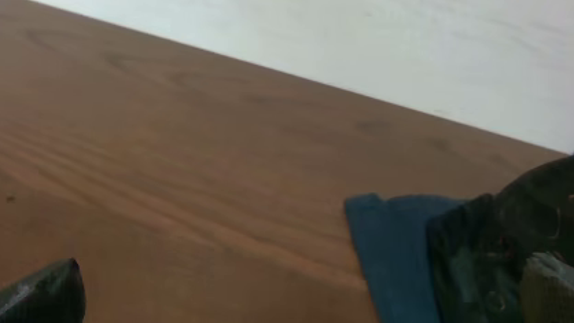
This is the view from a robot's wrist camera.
From the look of it, the surface at (x=474, y=282) is 0.331 metres from the camera.
The surface at (x=453, y=270) lies at a distance from the surface at (x=548, y=187) of about 0.175 metres.
The depth gap between the surface at (x=548, y=187) and the farther surface at (x=361, y=136) is 0.067 metres.
The depth of the surface at (x=453, y=270) is 0.342 metres.
Looking at the surface at (x=243, y=19) and the surface at (x=514, y=190), what sits nearer the lens is the surface at (x=514, y=190).
Measured from the camera, the surface at (x=449, y=85) is 0.568 metres away.
